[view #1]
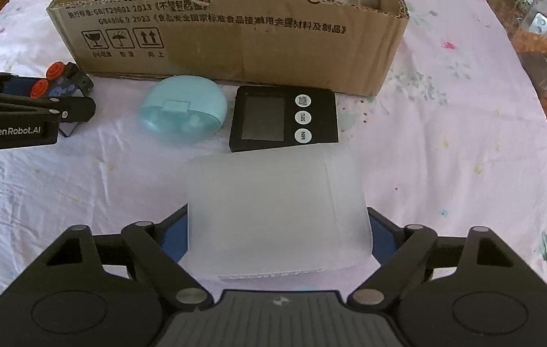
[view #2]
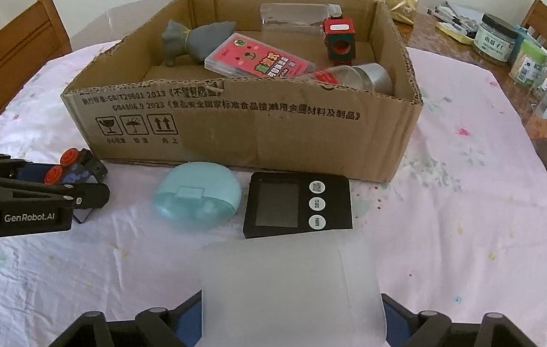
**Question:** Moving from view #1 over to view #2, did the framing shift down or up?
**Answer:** up

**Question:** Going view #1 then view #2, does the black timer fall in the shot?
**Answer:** yes

